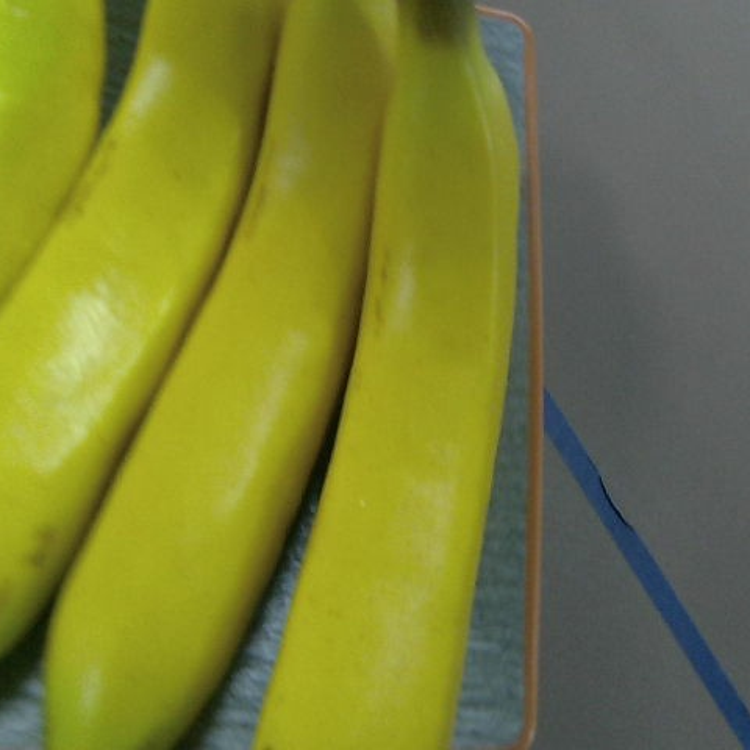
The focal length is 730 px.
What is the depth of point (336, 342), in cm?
14.5
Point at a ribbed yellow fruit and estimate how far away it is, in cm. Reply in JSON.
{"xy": [125, 311], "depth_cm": 14.0}
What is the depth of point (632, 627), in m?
0.26
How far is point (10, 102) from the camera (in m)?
0.15
